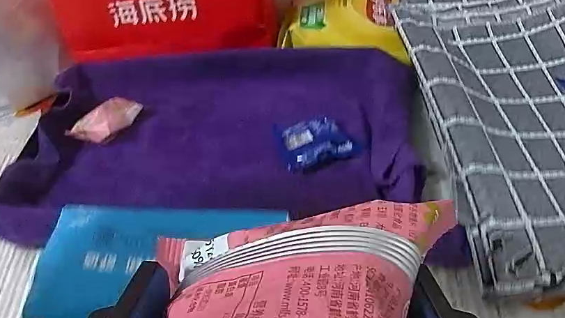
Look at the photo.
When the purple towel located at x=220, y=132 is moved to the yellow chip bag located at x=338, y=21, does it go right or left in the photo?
right
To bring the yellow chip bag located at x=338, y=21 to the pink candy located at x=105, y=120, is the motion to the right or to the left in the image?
left
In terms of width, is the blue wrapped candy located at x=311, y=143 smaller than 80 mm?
Yes
